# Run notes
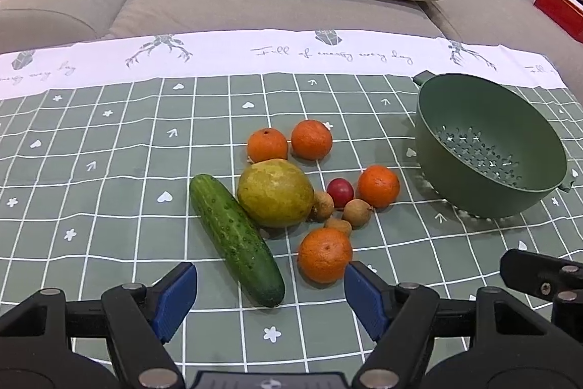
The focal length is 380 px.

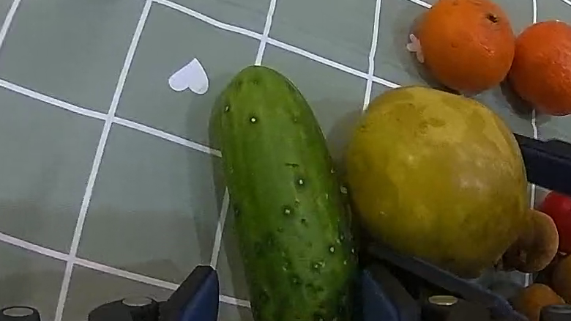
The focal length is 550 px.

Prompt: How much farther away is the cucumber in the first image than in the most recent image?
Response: 155 mm

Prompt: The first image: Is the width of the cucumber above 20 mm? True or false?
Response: true

